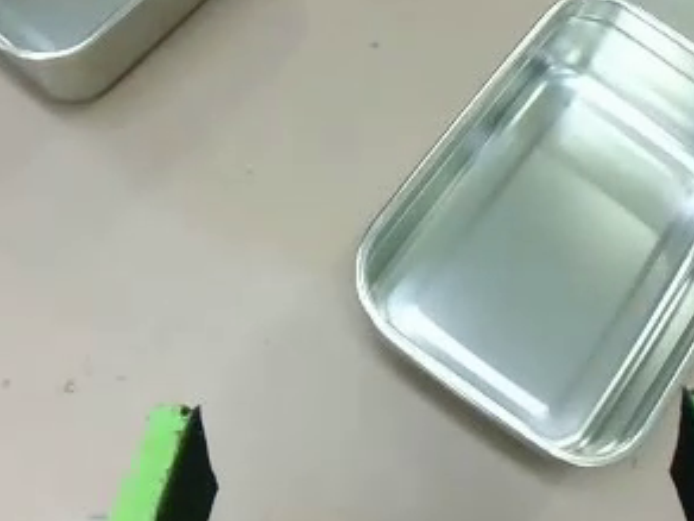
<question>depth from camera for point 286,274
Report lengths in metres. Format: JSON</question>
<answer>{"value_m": 0.362}</answer>
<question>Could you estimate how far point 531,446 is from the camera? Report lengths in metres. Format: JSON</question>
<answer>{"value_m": 0.313}</answer>
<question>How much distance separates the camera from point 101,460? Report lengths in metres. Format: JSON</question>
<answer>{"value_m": 0.334}</answer>
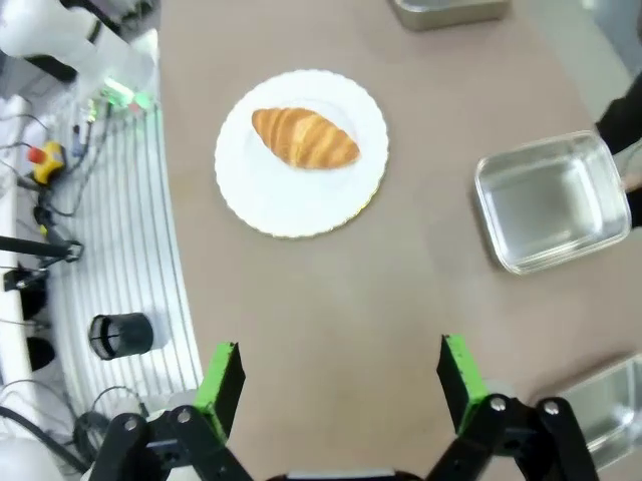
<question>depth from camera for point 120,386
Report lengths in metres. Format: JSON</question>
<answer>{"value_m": 0.628}</answer>
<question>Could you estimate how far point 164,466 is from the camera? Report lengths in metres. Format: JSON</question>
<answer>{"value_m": 0.086}</answer>
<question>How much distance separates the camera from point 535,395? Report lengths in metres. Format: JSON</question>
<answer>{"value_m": 0.352}</answer>
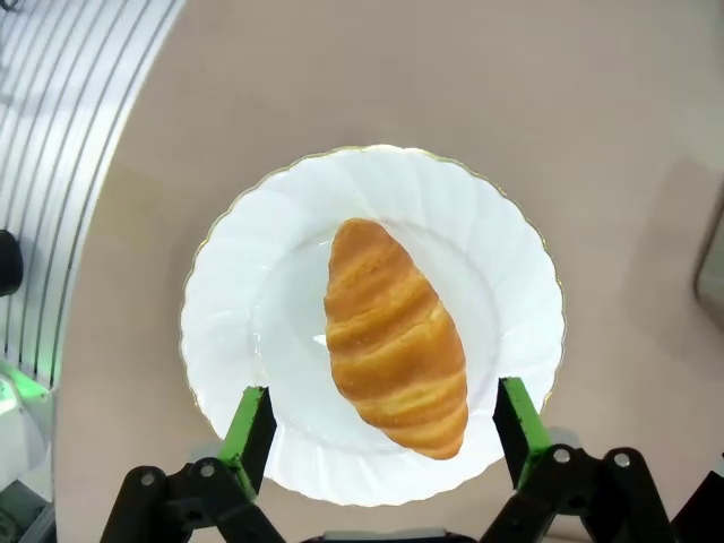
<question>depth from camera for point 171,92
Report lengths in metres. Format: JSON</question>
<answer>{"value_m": 0.206}</answer>
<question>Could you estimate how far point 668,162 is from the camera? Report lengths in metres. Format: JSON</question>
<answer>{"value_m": 0.213}</answer>
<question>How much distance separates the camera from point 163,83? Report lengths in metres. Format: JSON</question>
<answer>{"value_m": 0.205}</answer>
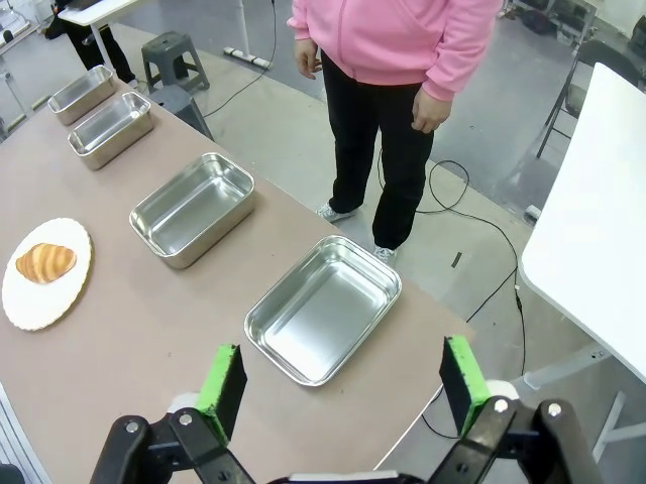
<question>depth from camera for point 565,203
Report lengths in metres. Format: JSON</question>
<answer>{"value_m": 0.592}</answer>
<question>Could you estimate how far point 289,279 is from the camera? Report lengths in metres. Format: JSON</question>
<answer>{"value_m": 0.459}</answer>
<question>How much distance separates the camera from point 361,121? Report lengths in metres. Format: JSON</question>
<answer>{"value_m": 1.122}</answer>
